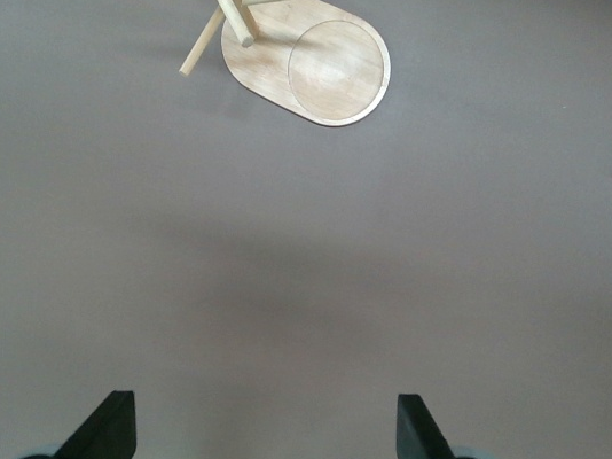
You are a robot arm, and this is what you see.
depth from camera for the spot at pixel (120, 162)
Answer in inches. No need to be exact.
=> Maybe 23in.
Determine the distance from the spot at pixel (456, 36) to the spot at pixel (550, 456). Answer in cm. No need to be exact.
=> About 60cm apart.
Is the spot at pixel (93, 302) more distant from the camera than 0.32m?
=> Yes.
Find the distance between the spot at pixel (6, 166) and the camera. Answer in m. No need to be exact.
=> Estimated at 0.60m.
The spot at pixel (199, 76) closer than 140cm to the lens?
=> Yes.
